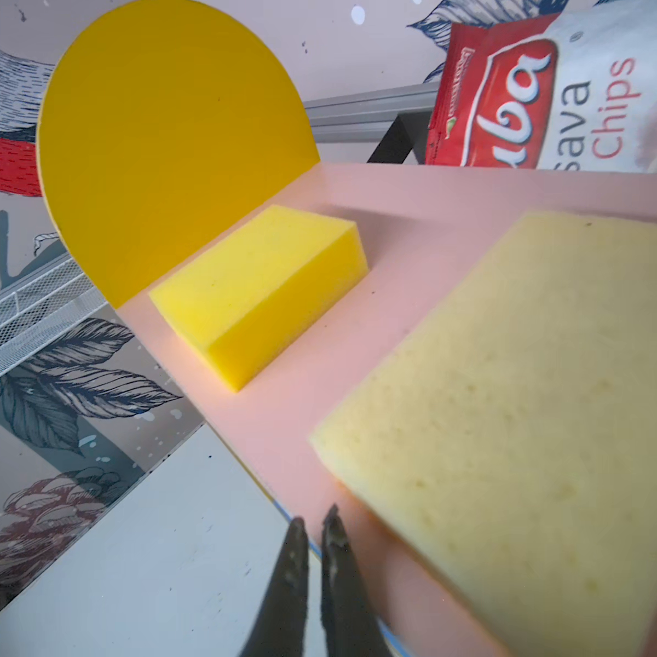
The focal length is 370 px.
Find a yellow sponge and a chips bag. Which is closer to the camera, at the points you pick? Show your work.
Yellow sponge: pixel (248, 295), depth: about 15.3 cm
Chips bag: pixel (632, 85), depth: about 17.3 cm
Depths: 15.3 < 17.3
Answer: yellow sponge
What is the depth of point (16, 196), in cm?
51.3
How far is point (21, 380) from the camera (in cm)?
57.9
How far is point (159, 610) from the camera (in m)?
0.510
